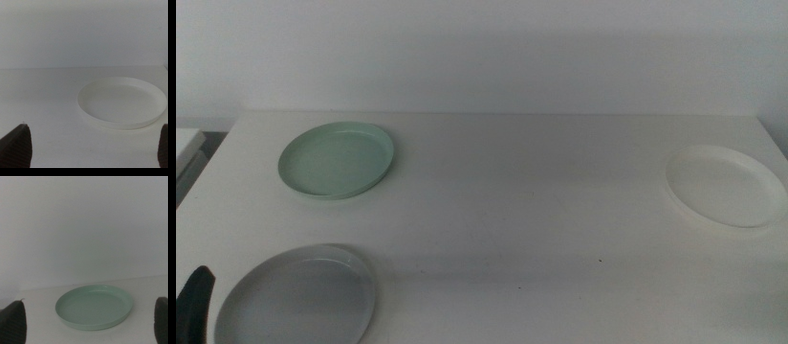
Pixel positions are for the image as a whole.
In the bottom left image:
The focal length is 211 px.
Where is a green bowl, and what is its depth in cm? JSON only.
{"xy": [95, 306], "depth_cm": 53.3}
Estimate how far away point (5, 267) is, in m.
0.65
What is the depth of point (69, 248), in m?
0.64
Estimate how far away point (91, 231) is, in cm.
62.1
